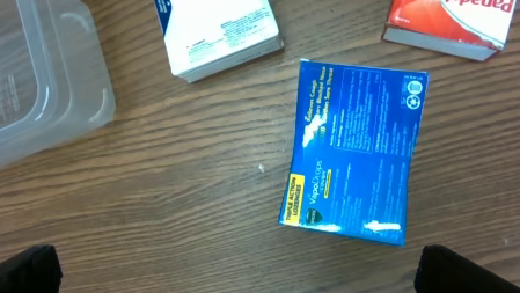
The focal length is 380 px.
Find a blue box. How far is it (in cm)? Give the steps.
Location: (360, 102)
Opposite edges: (342, 234), (364, 67)
Apparent size = √((364 − 342)² + (234 − 67)²) = 168 px
Physical size ≈ 10.8 cm
Depth = focal length × physical size ÷ apparent size = 380 × 10.8 ÷ 168 = 24.4 cm
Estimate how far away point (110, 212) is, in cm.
31.0
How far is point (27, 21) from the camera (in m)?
0.220
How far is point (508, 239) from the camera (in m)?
0.245
